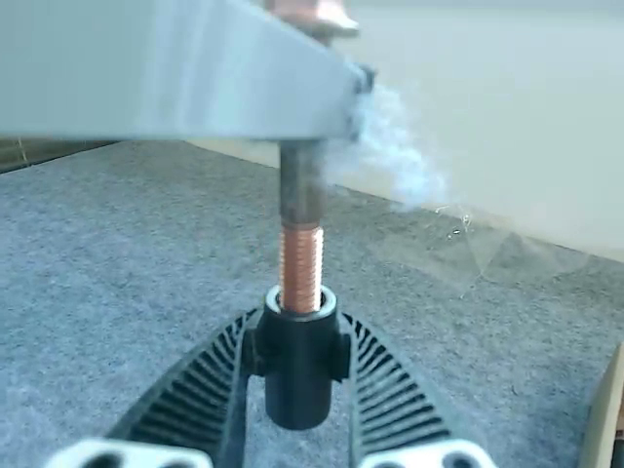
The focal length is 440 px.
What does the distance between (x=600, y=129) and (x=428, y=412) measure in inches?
15.58

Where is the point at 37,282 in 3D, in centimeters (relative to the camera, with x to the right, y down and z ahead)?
(-24.3, 4.1, 37.5)

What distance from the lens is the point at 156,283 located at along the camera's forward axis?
0.375 meters

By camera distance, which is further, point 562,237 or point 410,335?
point 562,237

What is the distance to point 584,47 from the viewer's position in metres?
0.370

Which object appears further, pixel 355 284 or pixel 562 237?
pixel 562 237

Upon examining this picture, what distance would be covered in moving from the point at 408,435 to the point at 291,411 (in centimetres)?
4.7

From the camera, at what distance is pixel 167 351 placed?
0.998 ft

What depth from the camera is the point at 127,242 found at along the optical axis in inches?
17.19

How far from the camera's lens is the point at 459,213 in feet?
1.604

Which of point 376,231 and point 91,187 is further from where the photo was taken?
point 91,187

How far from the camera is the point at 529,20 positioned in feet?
1.264

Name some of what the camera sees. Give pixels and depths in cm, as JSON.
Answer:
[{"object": "sleeve", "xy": [295, 385], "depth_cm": 11.5}]

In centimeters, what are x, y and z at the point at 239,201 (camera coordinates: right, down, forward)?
(-10.1, -3.9, 52.2)

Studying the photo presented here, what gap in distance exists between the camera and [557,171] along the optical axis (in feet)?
1.380

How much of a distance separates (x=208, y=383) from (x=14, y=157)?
69.9 centimetres

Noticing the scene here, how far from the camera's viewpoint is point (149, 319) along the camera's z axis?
1.097ft

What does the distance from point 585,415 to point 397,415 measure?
240mm
